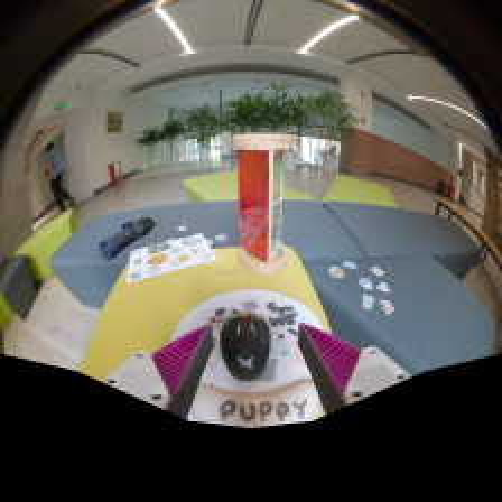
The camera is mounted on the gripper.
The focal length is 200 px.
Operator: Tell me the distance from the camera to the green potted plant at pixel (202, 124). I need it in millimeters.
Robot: about 4979 mm
